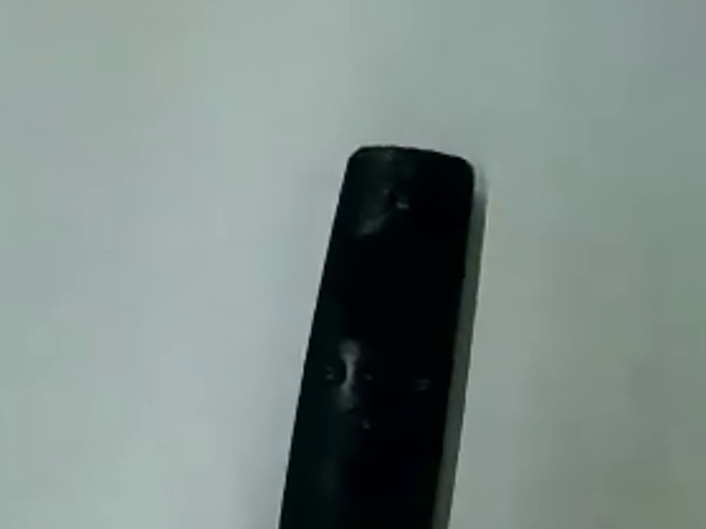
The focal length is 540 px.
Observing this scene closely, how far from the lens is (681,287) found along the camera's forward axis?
0.147 m

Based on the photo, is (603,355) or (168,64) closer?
(603,355)

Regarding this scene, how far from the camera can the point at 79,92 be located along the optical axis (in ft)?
0.649

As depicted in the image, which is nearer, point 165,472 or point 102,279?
point 165,472

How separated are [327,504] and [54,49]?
0.232m

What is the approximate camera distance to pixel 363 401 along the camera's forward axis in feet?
0.429

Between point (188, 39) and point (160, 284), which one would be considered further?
point (188, 39)

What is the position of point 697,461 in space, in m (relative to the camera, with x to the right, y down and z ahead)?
(0.101, 0.057, 0.126)

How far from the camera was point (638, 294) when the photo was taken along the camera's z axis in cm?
14.7

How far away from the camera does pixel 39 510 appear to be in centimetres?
13.7

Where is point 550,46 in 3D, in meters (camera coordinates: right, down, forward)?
(0.074, -0.087, 0.186)

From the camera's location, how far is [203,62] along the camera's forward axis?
0.195 meters

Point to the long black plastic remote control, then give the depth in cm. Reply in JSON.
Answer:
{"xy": [378, 423], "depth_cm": 12.8}

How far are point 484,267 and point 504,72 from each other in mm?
79

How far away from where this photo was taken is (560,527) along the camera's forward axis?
12.5 centimetres

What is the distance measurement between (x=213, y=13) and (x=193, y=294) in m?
0.126

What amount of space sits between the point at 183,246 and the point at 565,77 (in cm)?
14.7

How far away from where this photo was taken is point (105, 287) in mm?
163
